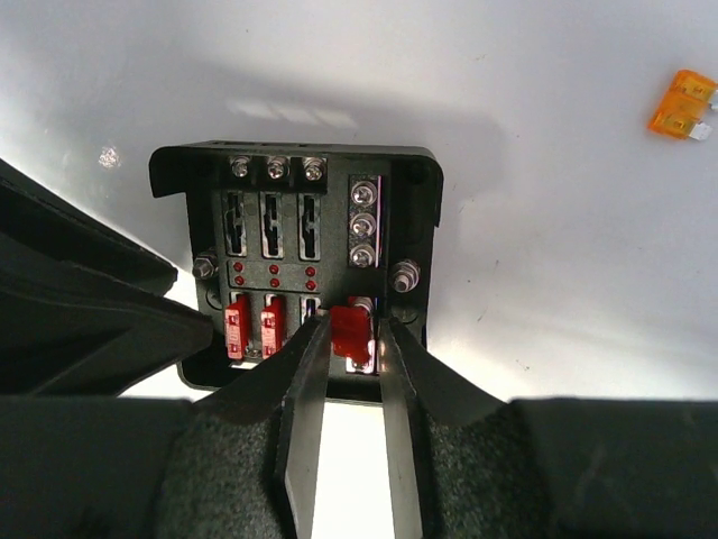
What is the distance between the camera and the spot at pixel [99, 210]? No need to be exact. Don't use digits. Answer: One hundred seventy-seven millimetres.
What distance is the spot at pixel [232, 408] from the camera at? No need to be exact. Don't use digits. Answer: Seventy-three millimetres.
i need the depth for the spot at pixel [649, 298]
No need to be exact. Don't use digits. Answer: One hundred sixty-five millimetres.
